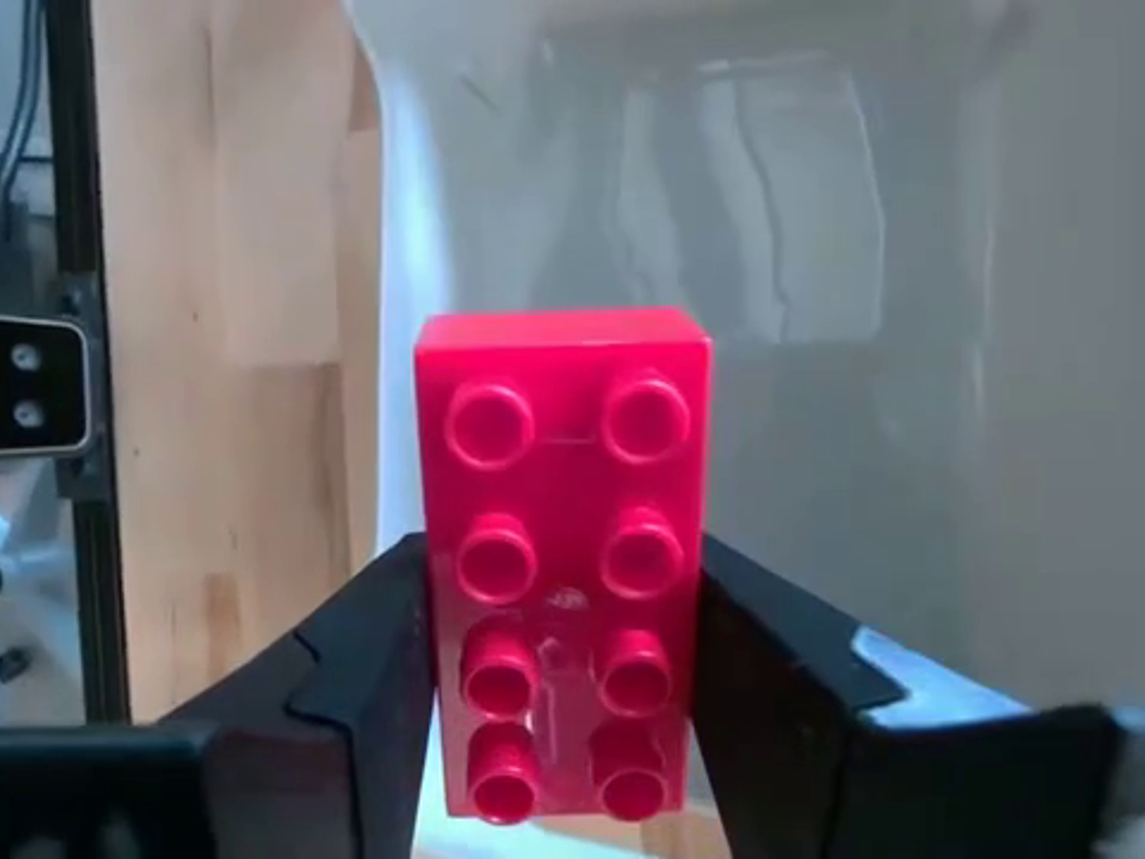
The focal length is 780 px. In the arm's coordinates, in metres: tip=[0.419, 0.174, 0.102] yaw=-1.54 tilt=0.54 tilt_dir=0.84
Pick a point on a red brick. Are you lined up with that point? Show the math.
Red brick: pixel (566, 561)
Spot straight below the gripper: (555, 564)
Gap right in the image ≈ 0.007 m
Gap up in the image ≈ 0.003 m
Image right, in the arm's axes = (cos(yaw), sin(yaw)) = (cos(-1.54), sin(-1.54)) = (0.031, -1.000)
Image up, in the arm's axes = (-sin(yaw), cos(yaw)) = (1.000, 0.031)
Move = gap right × image right + gap up × image up = 0.007 × (0.031, -1.000) + 0.003 × (1.000, 0.031) = (0.003, -0.007) m
Goal = tip + move = (0.419, 0.174) + (0.003, -0.007) = (0.422, 0.167) m
Distance to move = √(0.003² + (-0.007)²) = 0.008 m
Lined up (within 0.02 m)? 0.008 < 0.02, so yes
